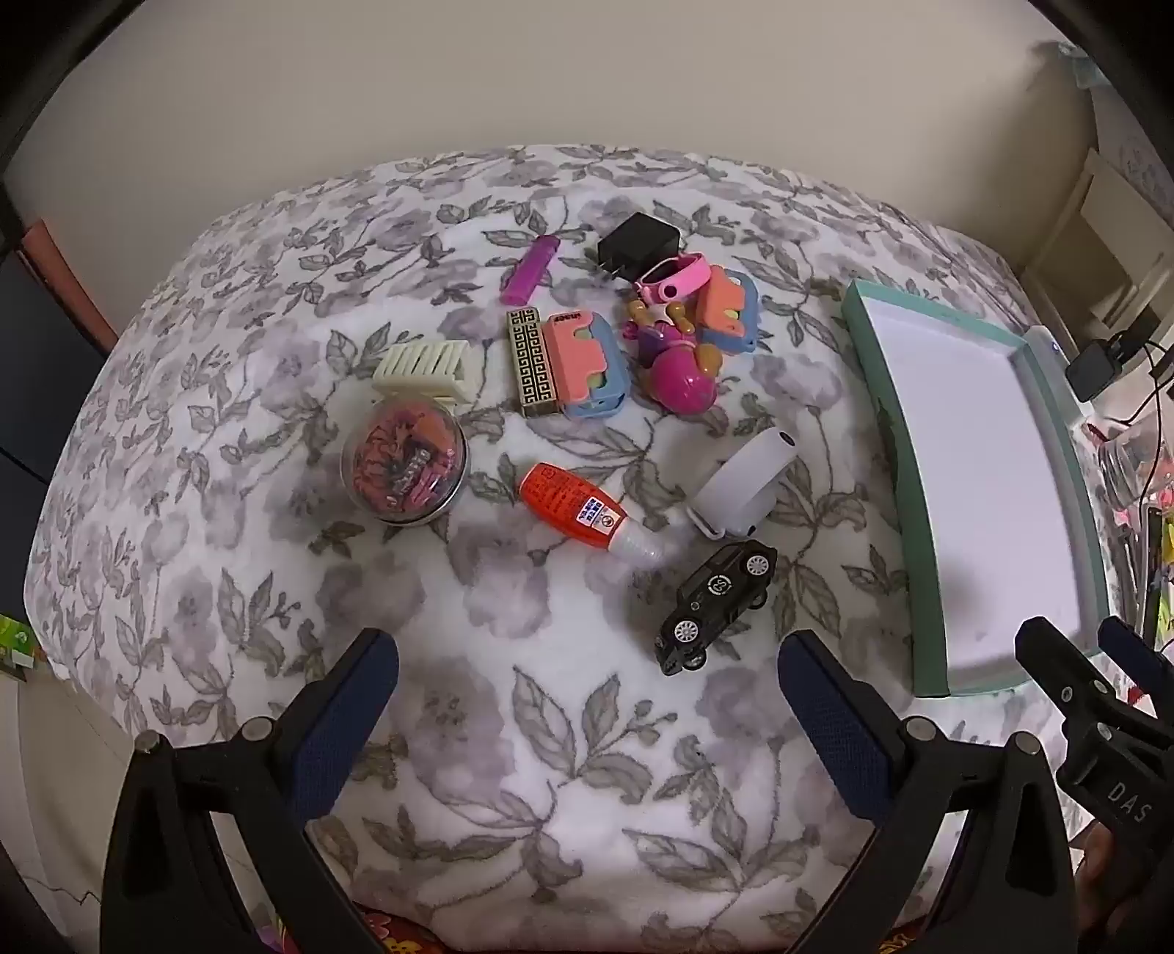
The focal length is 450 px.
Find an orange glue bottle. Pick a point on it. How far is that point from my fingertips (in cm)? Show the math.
Where the fingertips would meet: pixel (584, 621), depth ≈ 13.1 cm
Orange glue bottle: pixel (572, 505), depth ≈ 21.5 cm
Ahead = object depth - fingertip depth = 21.5 - 13.1 = 8.4 cm
Right of the fingertips ≈ -0.6 cm
Down from the fingertips ≈ -3.4 cm
Straight-line distance = sqrt(ahead^2 + right^2 + down^2) = sqrt(8.4^2 + (-0.6)^2 + (-3.4)^2) = 9.1 cm
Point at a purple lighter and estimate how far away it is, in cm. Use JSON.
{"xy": [527, 273], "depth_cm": 29.9}
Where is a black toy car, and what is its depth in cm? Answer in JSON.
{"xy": [731, 581], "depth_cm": 18.8}
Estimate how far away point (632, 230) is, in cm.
29.0
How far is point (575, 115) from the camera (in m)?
0.382
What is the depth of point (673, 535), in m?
0.228
